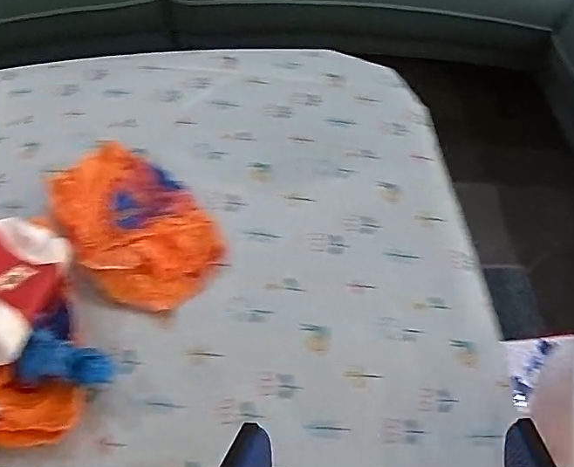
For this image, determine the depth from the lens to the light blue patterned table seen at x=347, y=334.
It's 33.1 centimetres away.
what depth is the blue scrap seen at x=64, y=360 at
The depth is 28.1 centimetres.
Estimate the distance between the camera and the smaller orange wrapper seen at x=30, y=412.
Depth: 27.2 centimetres.
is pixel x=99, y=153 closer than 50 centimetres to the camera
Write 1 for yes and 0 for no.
1
